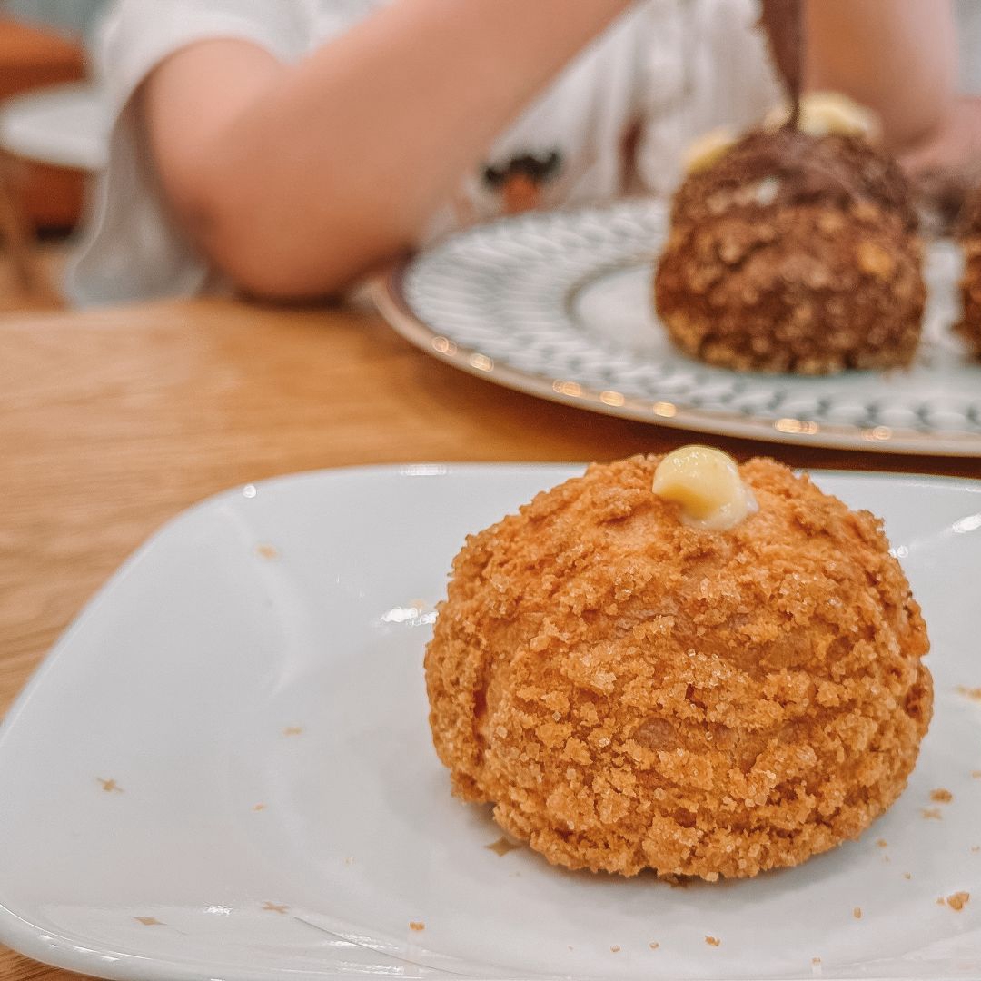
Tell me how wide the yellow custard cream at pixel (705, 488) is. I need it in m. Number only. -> 0.016
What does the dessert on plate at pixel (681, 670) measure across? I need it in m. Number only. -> 0.074
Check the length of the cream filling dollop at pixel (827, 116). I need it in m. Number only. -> 0.034
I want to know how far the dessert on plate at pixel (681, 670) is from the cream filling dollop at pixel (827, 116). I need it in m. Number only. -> 0.311
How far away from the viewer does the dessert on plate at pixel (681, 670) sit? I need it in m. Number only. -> 0.264
